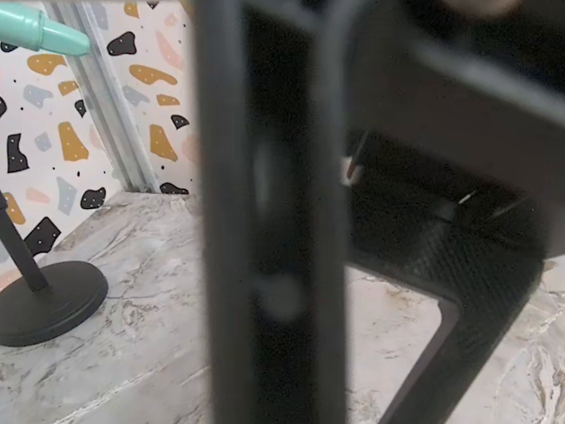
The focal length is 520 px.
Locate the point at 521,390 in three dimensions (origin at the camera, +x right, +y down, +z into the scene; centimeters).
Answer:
(18.6, 13.0, 36.5)

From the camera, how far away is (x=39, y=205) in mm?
733

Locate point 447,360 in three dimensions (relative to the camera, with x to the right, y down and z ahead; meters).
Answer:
(0.037, 0.031, 0.108)

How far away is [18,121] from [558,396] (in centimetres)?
66.5

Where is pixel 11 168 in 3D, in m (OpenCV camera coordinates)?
(-0.308, -0.041, 0.700)

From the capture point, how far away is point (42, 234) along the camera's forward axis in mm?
734

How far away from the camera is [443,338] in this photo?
11.1cm

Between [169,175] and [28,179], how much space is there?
0.195 m

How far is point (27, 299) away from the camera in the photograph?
59.5 cm

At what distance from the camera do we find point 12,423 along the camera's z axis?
1.543 ft

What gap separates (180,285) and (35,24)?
0.820ft

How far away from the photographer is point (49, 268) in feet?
2.078

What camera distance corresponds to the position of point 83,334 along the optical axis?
55.1cm

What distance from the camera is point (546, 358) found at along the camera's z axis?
0.383 m

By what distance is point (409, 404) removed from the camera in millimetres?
105
